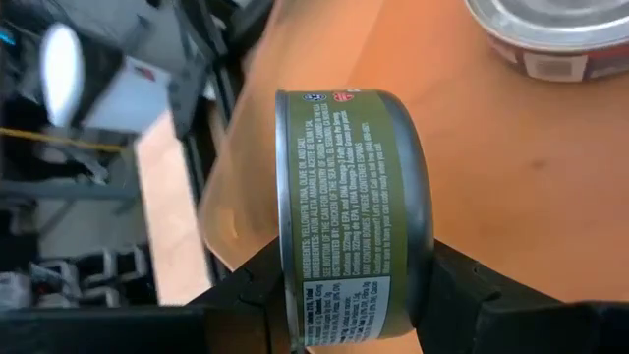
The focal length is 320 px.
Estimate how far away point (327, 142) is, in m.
0.078
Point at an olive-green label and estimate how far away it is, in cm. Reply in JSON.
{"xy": [350, 197], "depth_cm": 7.2}
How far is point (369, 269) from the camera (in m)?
0.072
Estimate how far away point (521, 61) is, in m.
0.133
